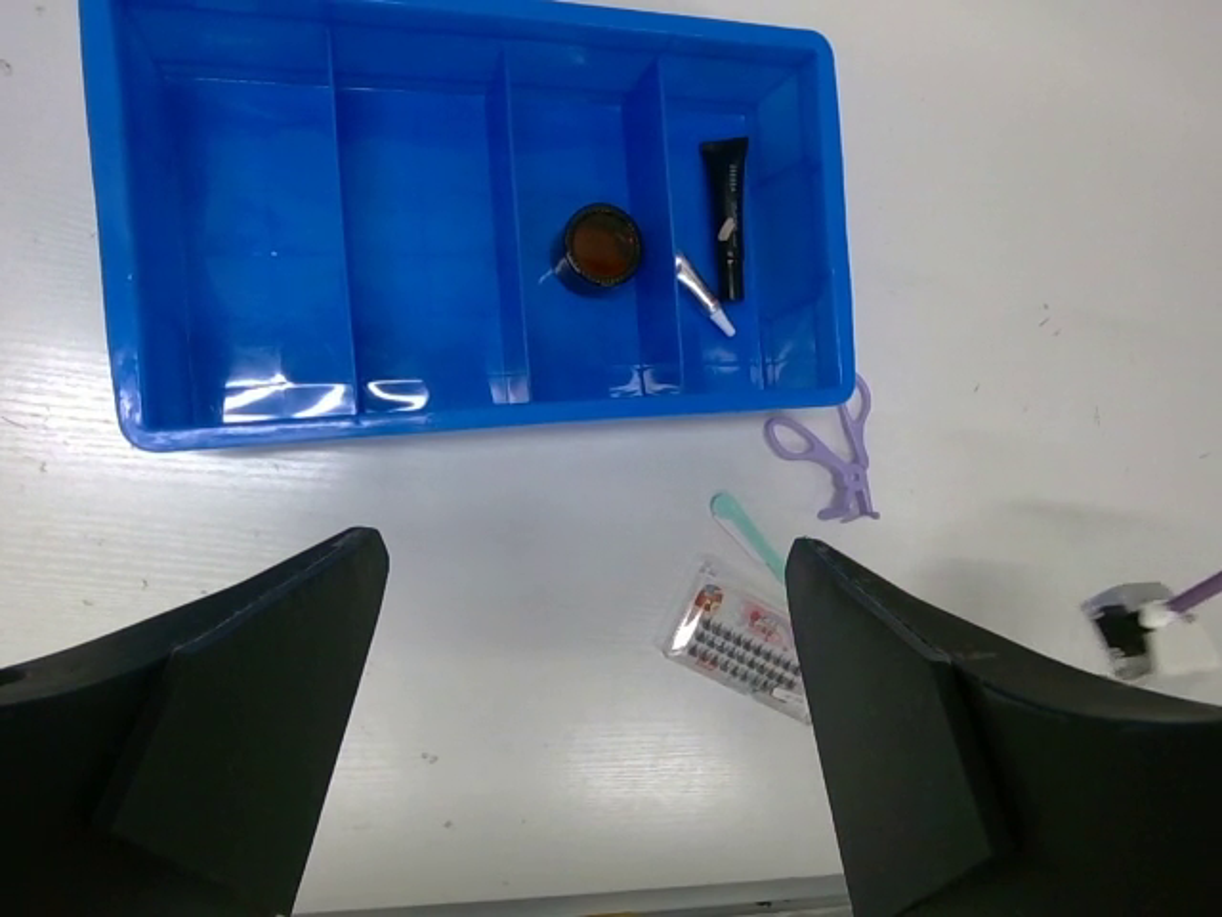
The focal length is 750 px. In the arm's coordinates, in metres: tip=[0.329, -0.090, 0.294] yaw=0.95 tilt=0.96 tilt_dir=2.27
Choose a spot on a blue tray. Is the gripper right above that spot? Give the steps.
Blue tray: pixel (422, 316)
Going straight down, the gripper lands at: (433, 511)
Offset right in the image: about -0.007 m
Offset up in the image: about 0.107 m
Image right, in the arm's axes = (cos(yaw), sin(yaw)) = (cos(0.95), sin(0.95)) = (0.582, 0.813)
Image up, in the arm's axes = (-sin(yaw), cos(yaw)) = (-0.813, 0.582)
Move = offset right * image right + offset up * image up = -0.007 * (0.582, 0.813) + 0.107 * (-0.813, 0.582) = (-0.091, 0.057) m
New position = tip + move = (0.329, -0.090) + (-0.091, 0.057) = (0.238, -0.033) m
Distance to move = sqrt((-0.091)^2 + 0.057^2) = 0.107 m
Lined up (within 0.02 m)? 0.107 >= 0.02, so no
